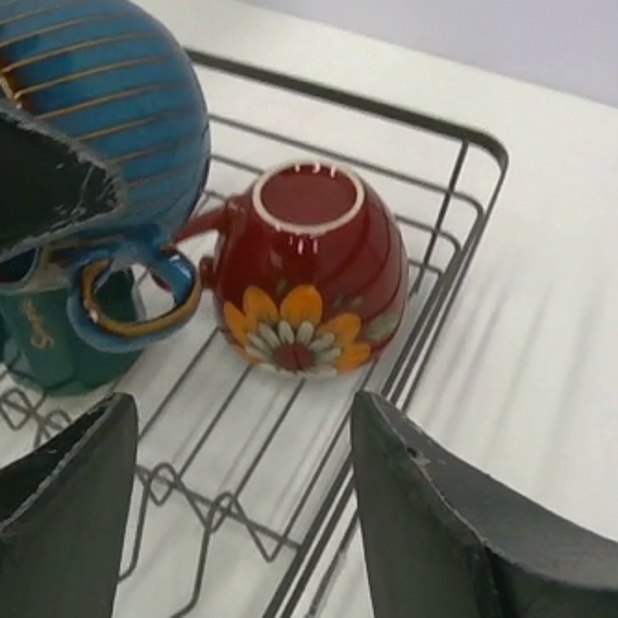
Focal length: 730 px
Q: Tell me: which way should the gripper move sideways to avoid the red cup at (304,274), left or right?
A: left
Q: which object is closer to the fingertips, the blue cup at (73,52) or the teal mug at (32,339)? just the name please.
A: the blue cup
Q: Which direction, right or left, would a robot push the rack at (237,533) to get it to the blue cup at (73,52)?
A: left
